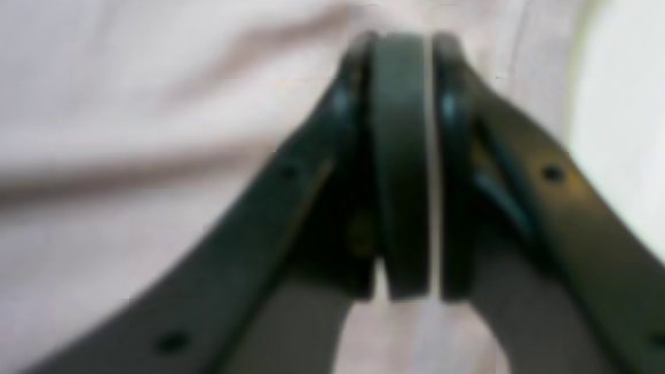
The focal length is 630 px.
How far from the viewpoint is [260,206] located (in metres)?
0.08

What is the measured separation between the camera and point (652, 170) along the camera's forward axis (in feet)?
0.73

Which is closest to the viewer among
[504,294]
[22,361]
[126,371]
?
[126,371]

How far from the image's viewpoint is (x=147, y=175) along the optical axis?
0.20 metres

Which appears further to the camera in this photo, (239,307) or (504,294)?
(504,294)

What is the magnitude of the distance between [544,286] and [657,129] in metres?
0.19

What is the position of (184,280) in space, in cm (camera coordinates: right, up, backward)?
(-1.5, -1.0, -7.1)

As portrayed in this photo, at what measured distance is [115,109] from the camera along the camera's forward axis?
0.663 ft

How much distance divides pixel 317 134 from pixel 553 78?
15.9 cm

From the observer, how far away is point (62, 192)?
0.20 m

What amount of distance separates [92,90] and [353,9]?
8.8 cm

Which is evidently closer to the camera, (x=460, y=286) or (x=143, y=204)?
(x=460, y=286)

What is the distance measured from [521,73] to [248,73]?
0.10 metres

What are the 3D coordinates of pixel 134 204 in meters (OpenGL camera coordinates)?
(-0.057, -0.004, -0.197)

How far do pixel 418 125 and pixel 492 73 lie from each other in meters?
0.14

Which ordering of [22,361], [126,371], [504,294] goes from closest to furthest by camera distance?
[126,371], [504,294], [22,361]

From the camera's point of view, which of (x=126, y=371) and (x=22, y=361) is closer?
(x=126, y=371)

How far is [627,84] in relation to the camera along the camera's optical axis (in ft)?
0.75

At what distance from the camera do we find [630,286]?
0.06m

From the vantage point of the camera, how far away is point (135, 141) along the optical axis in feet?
0.65

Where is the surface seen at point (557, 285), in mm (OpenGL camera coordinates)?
(25, -11, -67)

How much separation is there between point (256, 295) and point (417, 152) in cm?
3.5

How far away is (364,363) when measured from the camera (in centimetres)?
20.2
